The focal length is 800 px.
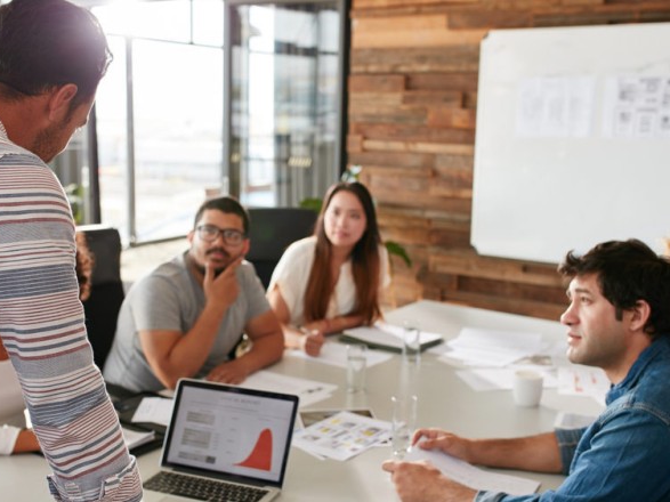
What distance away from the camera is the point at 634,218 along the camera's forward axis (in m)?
4.00

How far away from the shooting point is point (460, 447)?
1.85 meters

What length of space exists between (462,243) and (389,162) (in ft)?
2.10

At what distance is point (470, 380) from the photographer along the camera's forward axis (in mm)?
2498

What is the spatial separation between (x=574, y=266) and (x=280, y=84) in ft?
12.1

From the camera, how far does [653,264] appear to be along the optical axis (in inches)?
64.5

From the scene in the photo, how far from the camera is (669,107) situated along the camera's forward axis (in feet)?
12.6

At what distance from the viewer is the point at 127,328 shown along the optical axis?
2412 millimetres

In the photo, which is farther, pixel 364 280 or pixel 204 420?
pixel 364 280

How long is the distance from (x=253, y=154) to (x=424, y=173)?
131 centimetres

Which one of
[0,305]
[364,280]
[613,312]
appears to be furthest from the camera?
[364,280]

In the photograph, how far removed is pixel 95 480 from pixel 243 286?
1.73m

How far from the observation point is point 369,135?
4.73 meters

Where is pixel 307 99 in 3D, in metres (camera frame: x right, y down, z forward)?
(-0.17, -0.95, 5.01)

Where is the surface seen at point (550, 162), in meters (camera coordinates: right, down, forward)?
(1.12, -0.46, 4.19)

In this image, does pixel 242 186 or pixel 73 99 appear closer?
pixel 73 99

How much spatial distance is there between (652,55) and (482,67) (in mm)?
852

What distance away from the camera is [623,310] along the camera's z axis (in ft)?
5.33

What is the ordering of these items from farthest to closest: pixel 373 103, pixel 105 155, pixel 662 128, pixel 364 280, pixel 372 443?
pixel 105 155 → pixel 373 103 → pixel 662 128 → pixel 364 280 → pixel 372 443

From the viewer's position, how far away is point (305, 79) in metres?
5.00

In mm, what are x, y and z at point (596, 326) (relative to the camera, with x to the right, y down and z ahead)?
(536, 156, 1652)

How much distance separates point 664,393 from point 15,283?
1.13 m

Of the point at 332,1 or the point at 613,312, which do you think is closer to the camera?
the point at 613,312
